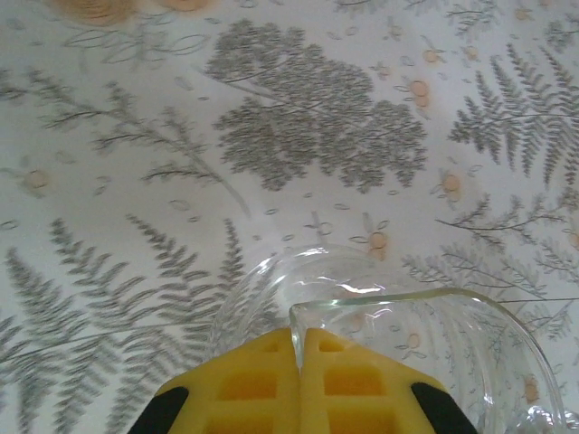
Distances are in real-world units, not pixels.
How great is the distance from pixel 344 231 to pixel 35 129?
0.150m

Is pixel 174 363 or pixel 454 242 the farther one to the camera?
pixel 454 242

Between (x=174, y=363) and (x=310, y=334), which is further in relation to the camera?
(x=174, y=363)

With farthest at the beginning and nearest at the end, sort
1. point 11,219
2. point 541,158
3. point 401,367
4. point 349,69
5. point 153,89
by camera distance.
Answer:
point 541,158 → point 349,69 → point 153,89 → point 11,219 → point 401,367

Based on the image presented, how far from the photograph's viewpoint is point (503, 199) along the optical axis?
222 mm

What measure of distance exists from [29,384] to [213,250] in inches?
3.53

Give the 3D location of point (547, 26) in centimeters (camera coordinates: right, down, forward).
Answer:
(18.3, -13.7, 25.0)

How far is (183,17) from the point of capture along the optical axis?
174 mm

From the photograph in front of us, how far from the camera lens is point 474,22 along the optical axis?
0.230 meters

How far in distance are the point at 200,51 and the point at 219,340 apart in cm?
14.1

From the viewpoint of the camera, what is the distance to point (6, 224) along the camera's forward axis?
5.65 inches

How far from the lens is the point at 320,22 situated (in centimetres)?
19.6

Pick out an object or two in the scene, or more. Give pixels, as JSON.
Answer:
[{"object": "clear glass cup", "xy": [406, 334]}, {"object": "clear glass vessel", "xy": [398, 294]}]

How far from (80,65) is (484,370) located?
271 mm

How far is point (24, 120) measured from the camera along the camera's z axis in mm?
149

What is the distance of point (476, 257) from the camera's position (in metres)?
0.211

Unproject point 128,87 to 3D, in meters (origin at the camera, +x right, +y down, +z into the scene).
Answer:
(-0.076, -0.061, 0.163)

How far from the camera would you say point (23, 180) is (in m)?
0.147
